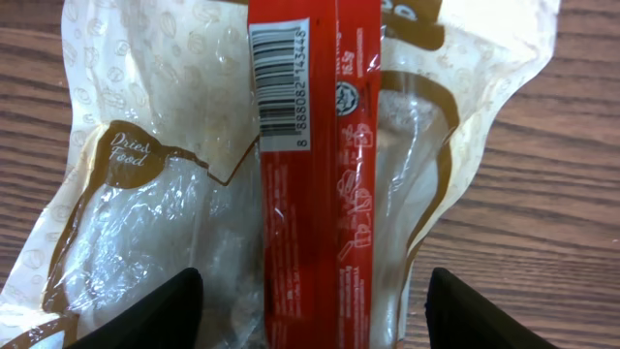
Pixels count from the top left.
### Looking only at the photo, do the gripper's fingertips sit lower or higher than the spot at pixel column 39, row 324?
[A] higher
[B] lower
A

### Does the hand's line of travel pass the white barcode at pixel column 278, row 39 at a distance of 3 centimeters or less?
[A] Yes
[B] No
B

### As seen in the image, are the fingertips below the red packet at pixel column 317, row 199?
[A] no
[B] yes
B

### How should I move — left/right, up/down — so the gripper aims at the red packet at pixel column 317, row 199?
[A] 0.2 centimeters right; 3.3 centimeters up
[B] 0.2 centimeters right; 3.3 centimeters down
A

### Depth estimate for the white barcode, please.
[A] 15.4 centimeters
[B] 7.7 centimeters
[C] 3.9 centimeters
B

